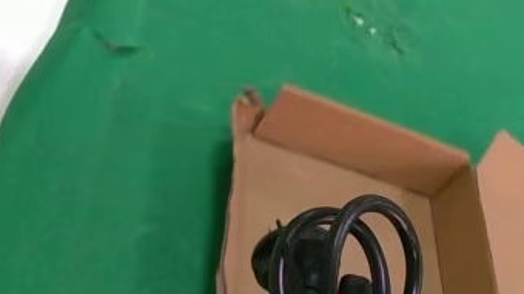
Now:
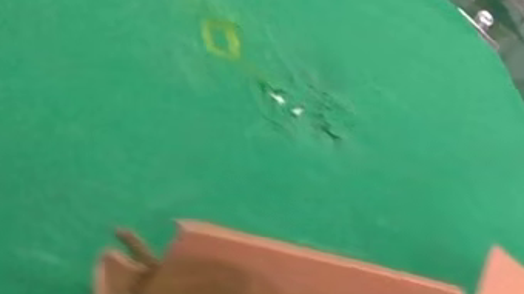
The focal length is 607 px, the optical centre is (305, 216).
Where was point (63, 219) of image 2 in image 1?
[213, 86]
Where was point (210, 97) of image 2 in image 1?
[309, 17]
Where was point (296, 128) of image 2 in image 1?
[370, 42]
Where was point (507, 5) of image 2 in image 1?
out of view
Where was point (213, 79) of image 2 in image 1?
[312, 4]
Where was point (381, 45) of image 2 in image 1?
out of view
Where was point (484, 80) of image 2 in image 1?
out of view
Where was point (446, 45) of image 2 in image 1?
out of view
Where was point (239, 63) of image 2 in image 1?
out of view
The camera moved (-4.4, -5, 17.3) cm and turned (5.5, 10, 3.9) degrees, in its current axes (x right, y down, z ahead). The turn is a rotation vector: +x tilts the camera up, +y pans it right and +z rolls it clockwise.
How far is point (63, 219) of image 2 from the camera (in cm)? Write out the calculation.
In image 1: (213, 86)
Lens distortion: small
Without the rotation = (213, 86) rotated by (-5.5, -10, -3.9) degrees = (96, 152)
Parallax in y = 152 - 219 = -67 px
Pixels from centre = 152 - 216 = -64 px
Depth = (focal length · move down - pixels from centre · move ahead) / parallax = (607 · (-5) - (-64) · 17.3) / (-67) = (-3035 - (-1107.2)) / (-67) = -1927.8 / (-67) = 28.8 cm
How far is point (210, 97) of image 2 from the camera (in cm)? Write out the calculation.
In image 1: (309, 17)
Lens distortion: small
Without the rotation = (309, 17) rotated by (-5.5, -10, -3.9) degrees = (192, 81)
Parallax in x = 192 - 210 = -18 px
Pixels from centre = 192 - 305 = -113 px
Depth = (focal length · move right - pixels from centre · move ahead) / parallax = (607 · (-4.4) - (-113) · 17.3) / (-18) = (-2670.8 - (-1954.9)) / (-18) = -715.9 / (-18) = 39.8 cm
